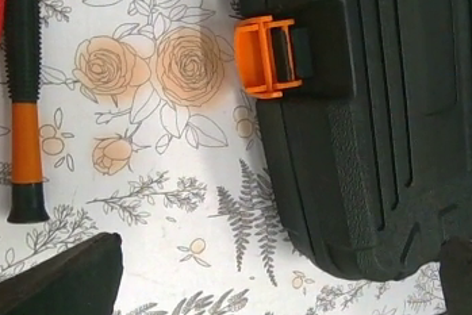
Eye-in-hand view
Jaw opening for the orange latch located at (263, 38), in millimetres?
26 mm
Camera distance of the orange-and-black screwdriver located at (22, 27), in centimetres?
20.1 cm
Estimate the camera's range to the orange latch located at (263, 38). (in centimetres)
23.7 cm
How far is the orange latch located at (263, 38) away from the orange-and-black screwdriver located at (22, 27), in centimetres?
9.8 cm
